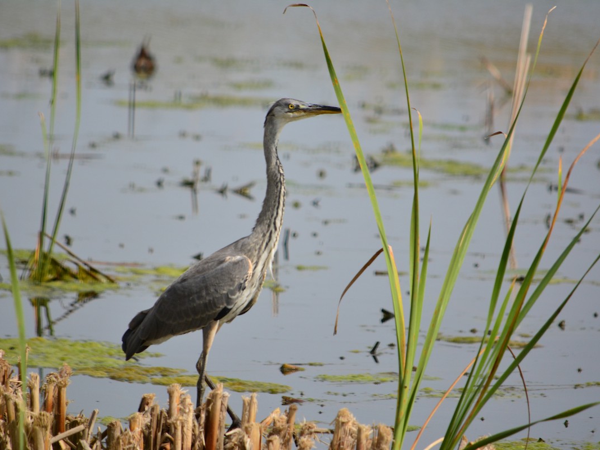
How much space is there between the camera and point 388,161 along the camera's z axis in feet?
78.8

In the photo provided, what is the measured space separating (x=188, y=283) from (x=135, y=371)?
1161 millimetres

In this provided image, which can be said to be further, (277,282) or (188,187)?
(188,187)

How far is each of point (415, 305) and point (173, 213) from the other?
1223cm

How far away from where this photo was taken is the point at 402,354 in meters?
6.39

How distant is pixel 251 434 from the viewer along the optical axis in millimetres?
6897

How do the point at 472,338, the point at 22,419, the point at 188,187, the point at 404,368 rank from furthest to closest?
1. the point at 188,187
2. the point at 472,338
3. the point at 404,368
4. the point at 22,419

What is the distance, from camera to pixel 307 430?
700cm

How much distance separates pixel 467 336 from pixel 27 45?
34.1 metres

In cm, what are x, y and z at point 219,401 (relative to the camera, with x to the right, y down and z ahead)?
(-34, 75, 714)

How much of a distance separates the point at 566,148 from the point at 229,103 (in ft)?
25.4

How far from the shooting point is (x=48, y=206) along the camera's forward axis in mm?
18438

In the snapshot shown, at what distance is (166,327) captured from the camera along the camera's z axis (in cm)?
971

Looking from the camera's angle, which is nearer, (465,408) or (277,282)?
(465,408)

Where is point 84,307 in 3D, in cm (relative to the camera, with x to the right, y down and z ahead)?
(-166, 63, 1303)

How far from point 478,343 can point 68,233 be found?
216 inches

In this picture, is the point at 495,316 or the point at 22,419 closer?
the point at 22,419

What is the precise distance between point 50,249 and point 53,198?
5.47 meters

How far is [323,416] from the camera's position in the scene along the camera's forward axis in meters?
9.54

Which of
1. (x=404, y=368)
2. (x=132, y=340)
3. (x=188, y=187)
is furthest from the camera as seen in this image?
(x=188, y=187)

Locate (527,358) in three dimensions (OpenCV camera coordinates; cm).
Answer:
(161, 94, 1197)

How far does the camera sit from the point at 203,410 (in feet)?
25.1

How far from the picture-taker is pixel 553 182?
22894 millimetres
